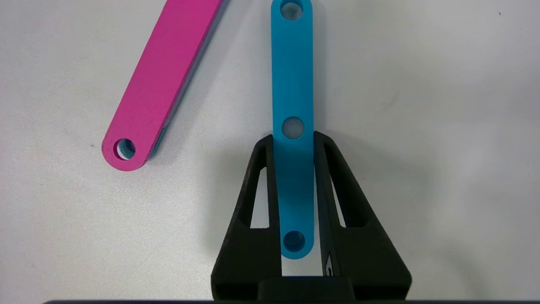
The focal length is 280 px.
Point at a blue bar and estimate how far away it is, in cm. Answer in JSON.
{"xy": [293, 85], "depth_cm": 11.6}
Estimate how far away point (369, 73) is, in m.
0.126
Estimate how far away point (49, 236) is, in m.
0.131
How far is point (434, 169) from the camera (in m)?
0.130
